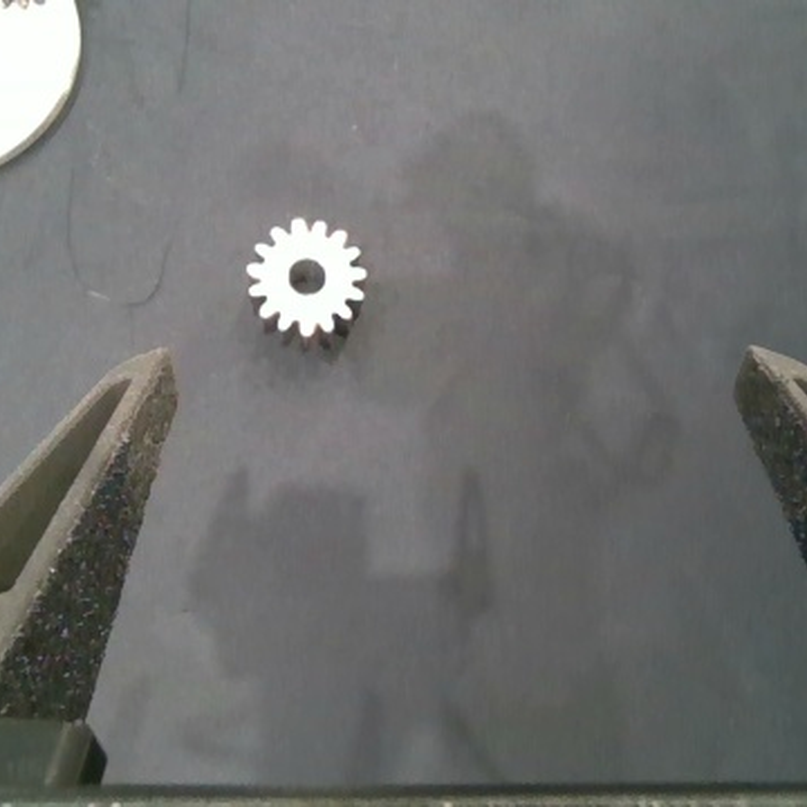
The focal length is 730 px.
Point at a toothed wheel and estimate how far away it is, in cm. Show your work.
Pixel: (305, 292)
Edge pixels: (282, 333), (328, 231)
Size in the image = sqrt((328 - 282)^2 + (333 - 231)^2) = 112 px
True size: about 4.7 cm
Distance = focal length * true size / size in the image = 730 * 4.7 / 112 = 30.6 cm
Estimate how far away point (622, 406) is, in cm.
34.3
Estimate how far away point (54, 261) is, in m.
0.322
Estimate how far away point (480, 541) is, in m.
0.330
